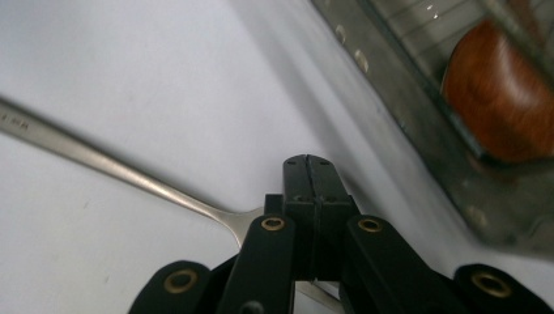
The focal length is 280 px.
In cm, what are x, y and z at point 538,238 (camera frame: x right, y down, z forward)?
(7.3, 2.2, 7.8)

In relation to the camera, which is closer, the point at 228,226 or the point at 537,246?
the point at 537,246

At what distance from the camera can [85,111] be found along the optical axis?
0.391 ft

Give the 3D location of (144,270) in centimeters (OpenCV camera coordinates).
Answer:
(-5.0, 4.2, 10.7)

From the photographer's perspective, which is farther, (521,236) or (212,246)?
(212,246)

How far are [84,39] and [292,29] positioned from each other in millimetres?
93

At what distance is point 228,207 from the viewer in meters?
0.109

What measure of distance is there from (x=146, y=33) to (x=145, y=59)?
0.041 ft

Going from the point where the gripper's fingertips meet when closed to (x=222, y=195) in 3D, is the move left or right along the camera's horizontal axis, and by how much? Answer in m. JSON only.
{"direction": "left", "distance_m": 0.030}

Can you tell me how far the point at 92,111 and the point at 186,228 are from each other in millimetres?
64

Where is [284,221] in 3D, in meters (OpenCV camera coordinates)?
(0.002, 0.015, 0.068)

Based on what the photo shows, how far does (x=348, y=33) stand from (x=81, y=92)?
0.114 meters

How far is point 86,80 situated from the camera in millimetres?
122

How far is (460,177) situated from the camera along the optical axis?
3.66 inches

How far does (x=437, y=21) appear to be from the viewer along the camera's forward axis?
12.2 cm

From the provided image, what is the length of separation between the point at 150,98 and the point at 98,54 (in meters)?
0.033

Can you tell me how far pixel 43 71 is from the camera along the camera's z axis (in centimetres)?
12.3

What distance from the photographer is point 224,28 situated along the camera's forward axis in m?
0.124

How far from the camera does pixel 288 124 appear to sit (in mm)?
115

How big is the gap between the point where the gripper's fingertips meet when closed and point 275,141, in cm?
1.7

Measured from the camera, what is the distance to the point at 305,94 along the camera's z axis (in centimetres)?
11.7

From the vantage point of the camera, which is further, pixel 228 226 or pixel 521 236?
pixel 228 226

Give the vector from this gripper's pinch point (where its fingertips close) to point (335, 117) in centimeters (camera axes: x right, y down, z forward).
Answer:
(1.5, -2.5, 0.2)

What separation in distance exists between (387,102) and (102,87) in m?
0.119

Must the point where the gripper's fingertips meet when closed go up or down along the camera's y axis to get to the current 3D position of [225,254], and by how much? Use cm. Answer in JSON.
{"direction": "down", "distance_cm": 2.8}
